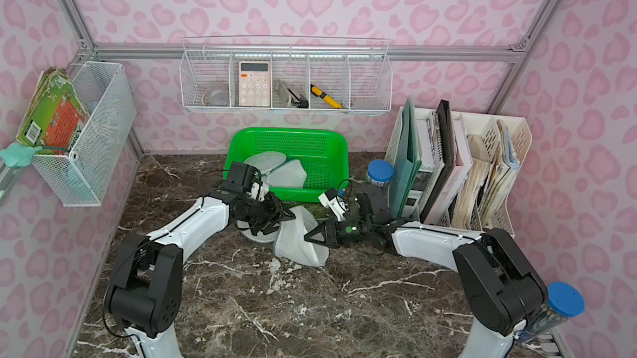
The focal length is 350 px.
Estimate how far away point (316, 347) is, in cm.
82.4
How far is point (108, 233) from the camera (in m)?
1.078
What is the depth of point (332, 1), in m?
0.891
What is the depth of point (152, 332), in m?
0.501
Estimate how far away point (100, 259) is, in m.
1.025
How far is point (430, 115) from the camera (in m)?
0.939
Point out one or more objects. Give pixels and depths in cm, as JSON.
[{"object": "green red booklet", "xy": [56, 111], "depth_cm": 74.5}, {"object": "round metal tin", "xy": [218, 98], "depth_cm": 97.4}, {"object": "beige papers in organizer", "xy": [487, 180], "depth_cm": 88.7}, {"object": "yellow black utility knife", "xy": [316, 90], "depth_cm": 100.9}, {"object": "white book", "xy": [452, 190], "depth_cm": 90.2}, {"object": "metal clips in shelf", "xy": [301, 102], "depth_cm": 93.0}]
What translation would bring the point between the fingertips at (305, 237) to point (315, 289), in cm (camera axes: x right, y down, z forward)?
2.9, 14.0, 2.2
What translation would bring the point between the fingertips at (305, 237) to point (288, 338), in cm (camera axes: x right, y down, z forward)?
-4.3, 23.3, -5.1
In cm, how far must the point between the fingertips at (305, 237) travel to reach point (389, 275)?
26.0
